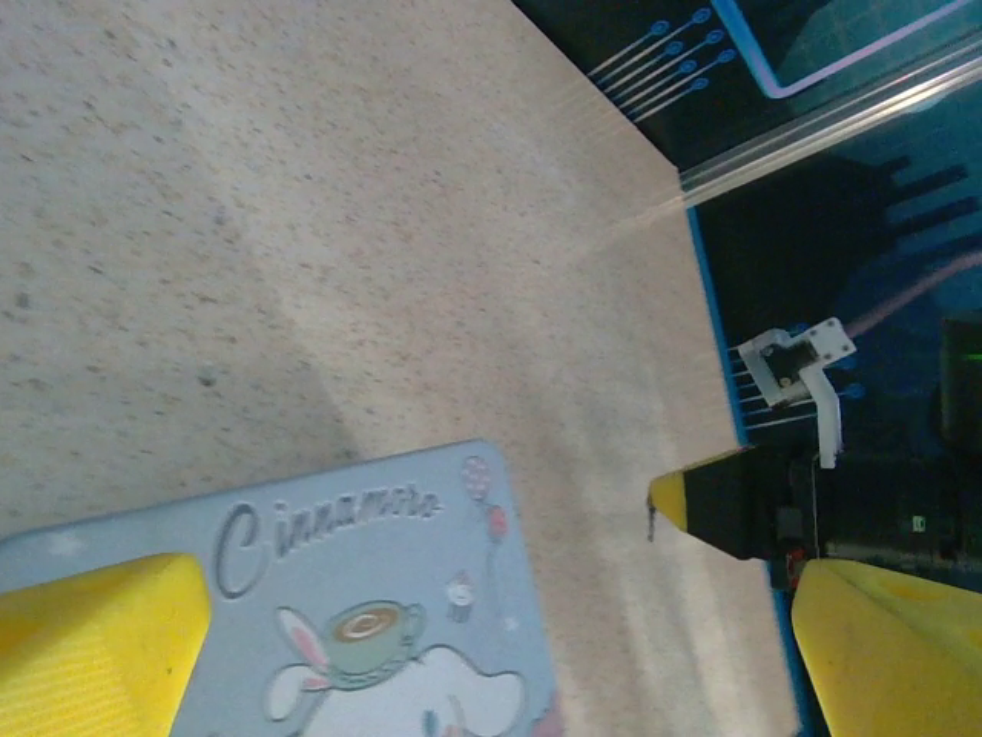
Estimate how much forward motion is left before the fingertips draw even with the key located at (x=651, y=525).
About 0.312 m along the axis.

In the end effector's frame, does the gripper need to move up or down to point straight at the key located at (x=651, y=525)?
Move the gripper down.

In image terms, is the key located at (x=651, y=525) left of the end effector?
No.

